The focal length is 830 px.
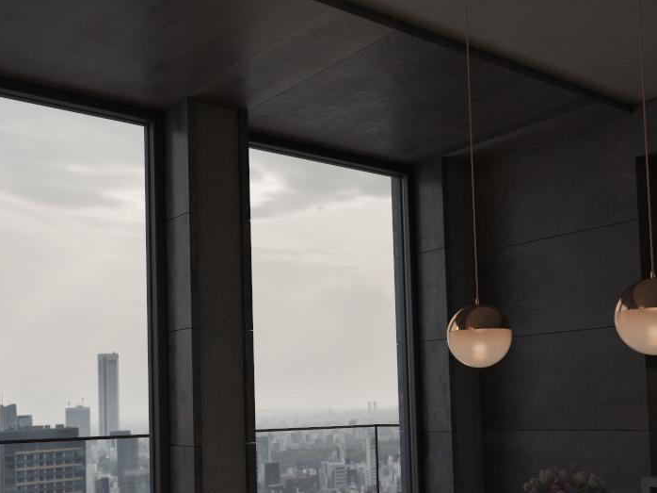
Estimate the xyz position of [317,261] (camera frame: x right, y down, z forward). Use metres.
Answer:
(-0.07, 0.10, 5.19)

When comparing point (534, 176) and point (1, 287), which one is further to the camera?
point (534, 176)

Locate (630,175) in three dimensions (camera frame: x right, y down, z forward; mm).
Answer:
(1724, -393, 4922)

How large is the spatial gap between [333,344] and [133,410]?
1428 millimetres

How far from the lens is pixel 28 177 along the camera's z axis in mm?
4103

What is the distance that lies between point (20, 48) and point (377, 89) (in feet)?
5.73

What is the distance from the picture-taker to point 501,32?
156 inches

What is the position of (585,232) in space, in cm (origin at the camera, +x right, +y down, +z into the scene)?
(154, -8, 510)

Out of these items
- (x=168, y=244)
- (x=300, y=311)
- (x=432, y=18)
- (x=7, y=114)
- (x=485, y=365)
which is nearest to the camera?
(x=485, y=365)

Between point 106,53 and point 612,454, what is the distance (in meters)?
3.48

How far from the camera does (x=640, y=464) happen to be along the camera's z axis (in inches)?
182

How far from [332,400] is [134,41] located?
2422mm

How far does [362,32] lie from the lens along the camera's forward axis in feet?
12.5

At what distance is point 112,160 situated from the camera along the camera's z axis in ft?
14.5

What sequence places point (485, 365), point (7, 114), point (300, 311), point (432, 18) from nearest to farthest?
point (485, 365) < point (432, 18) < point (7, 114) < point (300, 311)

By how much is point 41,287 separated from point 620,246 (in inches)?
127

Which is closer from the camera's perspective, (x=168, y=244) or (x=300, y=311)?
(x=168, y=244)

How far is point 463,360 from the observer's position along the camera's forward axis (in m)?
3.09

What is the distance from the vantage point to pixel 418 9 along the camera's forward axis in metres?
3.73

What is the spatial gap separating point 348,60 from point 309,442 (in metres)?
2.21

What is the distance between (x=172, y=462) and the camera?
4.23 meters

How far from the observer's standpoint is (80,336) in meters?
4.12

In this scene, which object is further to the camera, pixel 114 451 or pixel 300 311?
pixel 300 311
